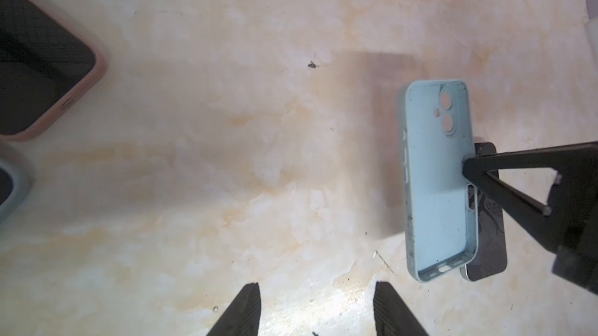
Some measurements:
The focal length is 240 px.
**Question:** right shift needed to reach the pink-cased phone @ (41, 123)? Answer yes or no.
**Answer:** no

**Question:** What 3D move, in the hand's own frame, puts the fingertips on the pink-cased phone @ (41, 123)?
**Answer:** left: 16.9 cm, up: 4.2 cm, forward: 7.9 cm

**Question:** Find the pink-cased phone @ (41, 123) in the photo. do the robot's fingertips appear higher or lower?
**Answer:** lower

